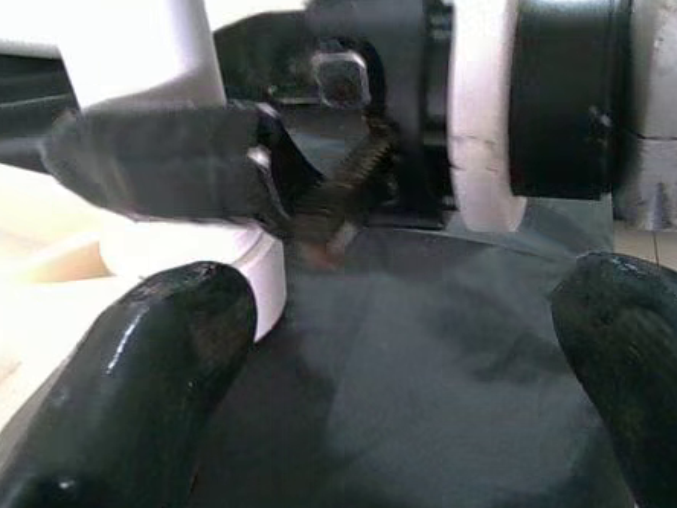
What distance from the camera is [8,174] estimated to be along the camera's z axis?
0.23 meters

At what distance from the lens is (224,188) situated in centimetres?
10.9

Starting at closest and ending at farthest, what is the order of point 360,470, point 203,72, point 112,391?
point 112,391, point 203,72, point 360,470

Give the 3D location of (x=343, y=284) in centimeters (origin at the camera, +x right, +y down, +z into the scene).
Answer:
(0.2, 1.2, 24.5)

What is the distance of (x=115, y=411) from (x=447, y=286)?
0.19 meters

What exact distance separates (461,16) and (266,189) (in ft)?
0.14

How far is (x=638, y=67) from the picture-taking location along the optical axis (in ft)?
0.32

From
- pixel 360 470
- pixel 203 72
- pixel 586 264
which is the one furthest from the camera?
pixel 360 470

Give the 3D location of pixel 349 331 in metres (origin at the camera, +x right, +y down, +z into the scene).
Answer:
(0.004, 0.028, 0.225)

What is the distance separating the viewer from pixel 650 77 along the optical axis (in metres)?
0.10

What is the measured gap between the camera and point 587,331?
8.8cm

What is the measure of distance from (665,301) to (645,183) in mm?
40

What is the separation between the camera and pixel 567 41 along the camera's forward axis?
0.10 metres

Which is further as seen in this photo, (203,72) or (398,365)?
(398,365)

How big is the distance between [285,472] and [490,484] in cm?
5.9

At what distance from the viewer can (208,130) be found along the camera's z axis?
0.11 meters

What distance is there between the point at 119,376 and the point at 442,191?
0.238ft

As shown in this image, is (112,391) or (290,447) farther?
(290,447)

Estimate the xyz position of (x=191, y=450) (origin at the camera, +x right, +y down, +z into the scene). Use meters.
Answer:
(-0.017, 0.023, 0.074)

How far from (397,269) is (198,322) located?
172mm

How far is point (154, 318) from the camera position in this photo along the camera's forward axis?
76 mm

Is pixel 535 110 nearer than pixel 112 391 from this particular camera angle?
No

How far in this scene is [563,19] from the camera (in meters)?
0.10
